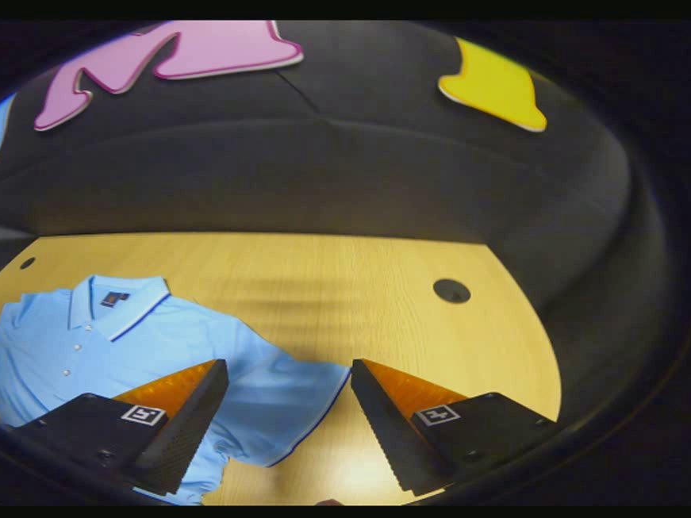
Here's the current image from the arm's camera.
From this vantage point, how far off is pixel <312, 410>? Use a full sentence. Looking through the camera, pixel <312, 410> is about 0.191 meters away.
From this vantage point, how far off is pixel <353, 194>? Use a full sentence. Looking through the camera, pixel <353, 194> is about 0.360 meters away.
From this vantage point, how far off is pixel <294, 98>? Use a full sentence. Looking through the camera, pixel <294, 98> is about 0.230 meters away.
From this vantage point, how far off is pixel <243, 101>? Use a full sentence. Looking through the camera, pixel <243, 101> is about 0.222 meters away.
From this vantage point, how far off is pixel <137, 224>? Use a full sentence. Looking through the camera, pixel <137, 224> is about 0.361 meters away.
From this vantage point, how far off is pixel <256, 289>? Use a full sentence. Looking through the camera, pixel <256, 289> is about 0.314 meters away.
Let me know the depth of pixel <213, 133>. Use a full sentence. Pixel <213, 133> sits 0.249 meters from the camera.
